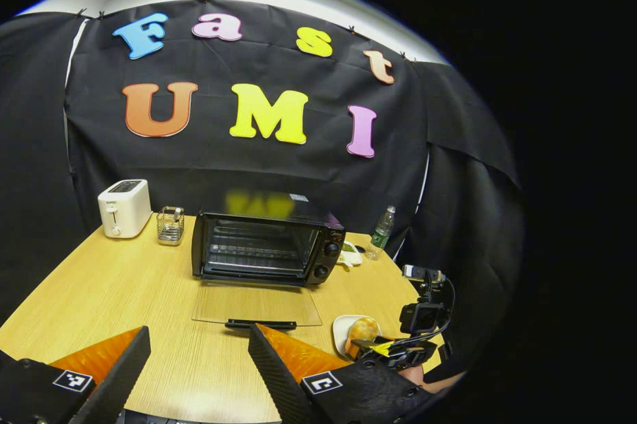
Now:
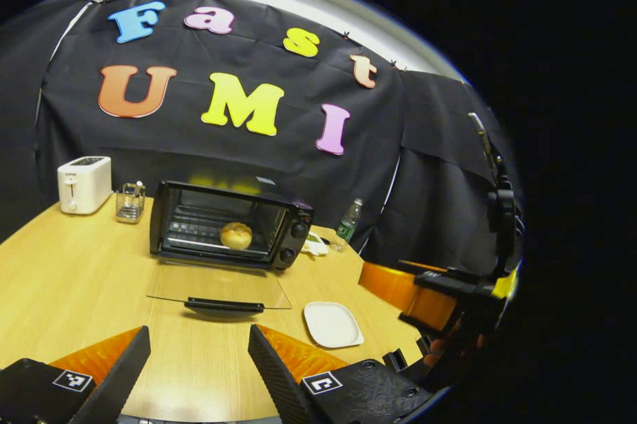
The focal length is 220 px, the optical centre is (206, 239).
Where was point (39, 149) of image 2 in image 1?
[75, 173]
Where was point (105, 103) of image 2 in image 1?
[133, 124]
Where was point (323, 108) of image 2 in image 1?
[350, 110]
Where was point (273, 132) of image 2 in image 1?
[302, 140]
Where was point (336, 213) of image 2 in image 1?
[371, 219]
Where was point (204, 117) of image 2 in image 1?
[232, 130]
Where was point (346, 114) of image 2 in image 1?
[372, 114]
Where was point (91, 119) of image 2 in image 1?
[121, 141]
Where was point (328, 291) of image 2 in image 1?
[359, 303]
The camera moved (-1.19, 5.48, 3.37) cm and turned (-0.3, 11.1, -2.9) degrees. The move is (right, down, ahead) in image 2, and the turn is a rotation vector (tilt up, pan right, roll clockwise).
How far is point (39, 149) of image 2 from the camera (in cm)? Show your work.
In image 1: (75, 173)
Lens distortion: too large to triangulate
Depth ≈ 63.3 cm
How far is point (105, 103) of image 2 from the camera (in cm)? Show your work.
In image 1: (133, 124)
Lens distortion: too large to triangulate
Depth ≈ 62.5 cm
